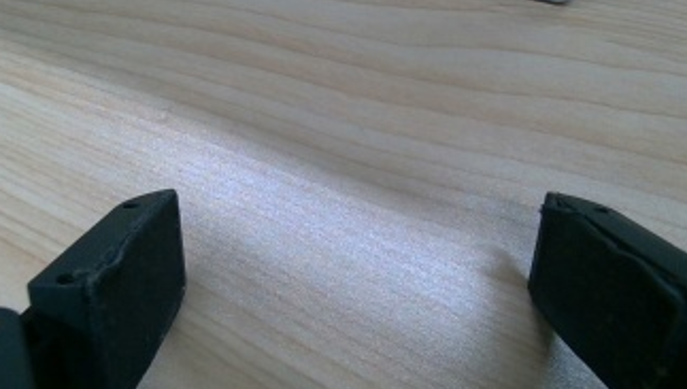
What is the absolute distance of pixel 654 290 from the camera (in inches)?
2.54

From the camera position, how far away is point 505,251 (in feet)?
0.360

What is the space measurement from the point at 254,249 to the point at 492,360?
0.057 metres

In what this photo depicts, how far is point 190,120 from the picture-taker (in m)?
0.123

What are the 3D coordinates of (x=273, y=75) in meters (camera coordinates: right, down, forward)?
(-0.020, -0.034, 0.132)

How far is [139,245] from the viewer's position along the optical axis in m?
0.072

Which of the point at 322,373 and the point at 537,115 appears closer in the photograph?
the point at 322,373

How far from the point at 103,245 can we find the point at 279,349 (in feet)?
0.145

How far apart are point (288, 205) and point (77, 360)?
60 mm

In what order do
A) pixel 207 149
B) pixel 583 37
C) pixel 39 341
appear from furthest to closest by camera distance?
1. pixel 583 37
2. pixel 207 149
3. pixel 39 341

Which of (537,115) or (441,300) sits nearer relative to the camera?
(441,300)

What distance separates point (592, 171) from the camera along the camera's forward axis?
122mm

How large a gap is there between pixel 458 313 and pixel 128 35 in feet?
0.400

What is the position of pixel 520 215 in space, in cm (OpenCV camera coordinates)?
(4.3, 0.5, 11.4)

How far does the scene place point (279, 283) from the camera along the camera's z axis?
103mm

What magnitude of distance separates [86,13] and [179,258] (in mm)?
96

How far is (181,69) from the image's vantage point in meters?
0.132

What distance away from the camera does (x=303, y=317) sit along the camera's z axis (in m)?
0.100

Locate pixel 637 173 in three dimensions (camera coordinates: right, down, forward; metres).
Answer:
(0.075, -0.005, 0.122)

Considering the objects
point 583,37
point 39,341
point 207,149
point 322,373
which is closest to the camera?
point 39,341

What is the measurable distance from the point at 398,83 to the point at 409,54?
12mm

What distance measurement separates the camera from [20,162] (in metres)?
0.115

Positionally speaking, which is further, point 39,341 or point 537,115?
point 537,115
